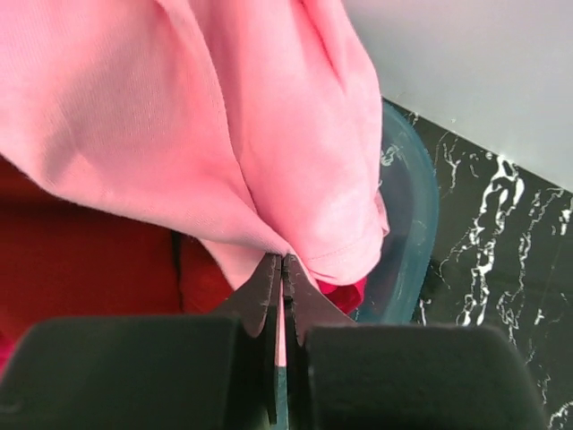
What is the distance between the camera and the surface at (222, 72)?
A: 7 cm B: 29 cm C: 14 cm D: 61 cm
C
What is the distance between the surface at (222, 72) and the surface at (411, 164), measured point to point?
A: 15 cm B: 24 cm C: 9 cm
A
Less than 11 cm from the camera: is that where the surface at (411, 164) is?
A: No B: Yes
A
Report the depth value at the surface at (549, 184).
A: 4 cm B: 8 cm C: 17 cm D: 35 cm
D
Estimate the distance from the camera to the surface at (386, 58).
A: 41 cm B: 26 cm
B
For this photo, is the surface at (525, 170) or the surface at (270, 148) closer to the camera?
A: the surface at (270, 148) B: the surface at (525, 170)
A
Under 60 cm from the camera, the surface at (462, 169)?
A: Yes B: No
A
